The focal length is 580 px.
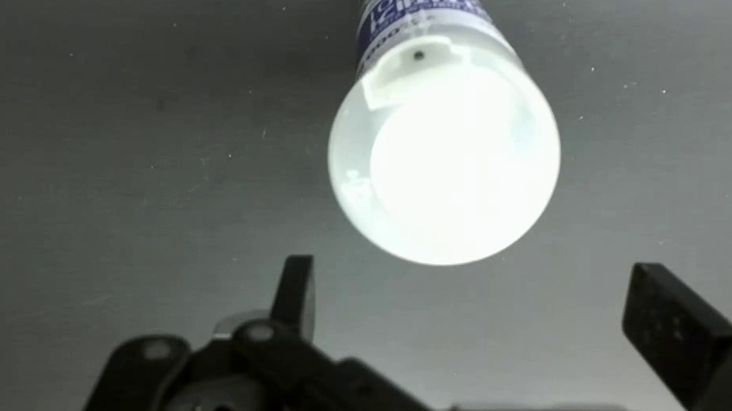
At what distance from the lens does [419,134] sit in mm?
148

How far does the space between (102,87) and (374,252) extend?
21.9 cm

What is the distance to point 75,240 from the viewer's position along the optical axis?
0.438 meters

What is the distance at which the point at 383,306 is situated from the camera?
0.472m

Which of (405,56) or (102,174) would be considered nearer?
(405,56)

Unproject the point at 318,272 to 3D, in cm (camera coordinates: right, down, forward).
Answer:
(-3.7, 5.2, 45.3)

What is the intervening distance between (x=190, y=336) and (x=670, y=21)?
421 mm

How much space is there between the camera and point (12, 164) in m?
0.403

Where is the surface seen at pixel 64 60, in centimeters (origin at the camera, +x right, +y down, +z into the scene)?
(-18.8, -9.0, 36.4)

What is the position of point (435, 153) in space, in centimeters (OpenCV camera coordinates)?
(1.8, -1.3, 14.9)

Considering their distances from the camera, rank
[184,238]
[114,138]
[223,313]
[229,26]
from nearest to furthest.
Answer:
1. [229,26]
2. [114,138]
3. [184,238]
4. [223,313]

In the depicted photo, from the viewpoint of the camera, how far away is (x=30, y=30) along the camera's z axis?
1.163 ft

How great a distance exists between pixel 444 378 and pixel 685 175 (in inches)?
10.07

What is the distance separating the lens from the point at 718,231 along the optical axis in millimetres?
431

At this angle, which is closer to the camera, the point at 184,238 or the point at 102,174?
the point at 102,174

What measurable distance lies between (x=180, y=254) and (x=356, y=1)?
23.1 centimetres

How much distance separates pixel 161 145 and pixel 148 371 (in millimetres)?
320

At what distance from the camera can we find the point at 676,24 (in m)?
0.351

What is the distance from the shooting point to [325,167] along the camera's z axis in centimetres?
40.4

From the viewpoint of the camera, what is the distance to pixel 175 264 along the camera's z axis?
449 millimetres

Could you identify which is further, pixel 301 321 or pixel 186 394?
pixel 301 321

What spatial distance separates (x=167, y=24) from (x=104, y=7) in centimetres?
3.7

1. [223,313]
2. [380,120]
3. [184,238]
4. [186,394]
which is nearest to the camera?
[186,394]
